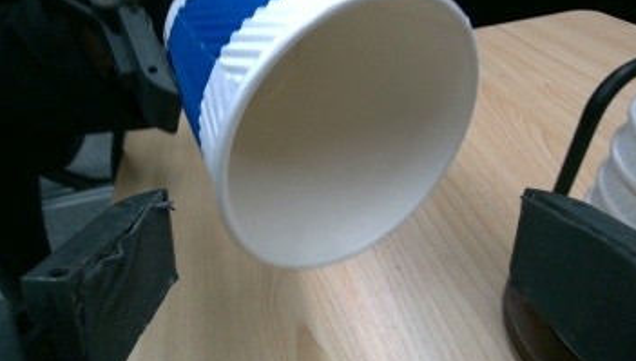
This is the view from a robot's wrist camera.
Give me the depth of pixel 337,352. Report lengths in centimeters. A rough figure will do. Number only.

20

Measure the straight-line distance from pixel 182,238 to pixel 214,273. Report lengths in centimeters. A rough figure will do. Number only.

4

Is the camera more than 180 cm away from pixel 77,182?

no

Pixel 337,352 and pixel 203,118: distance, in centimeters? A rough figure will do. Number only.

15

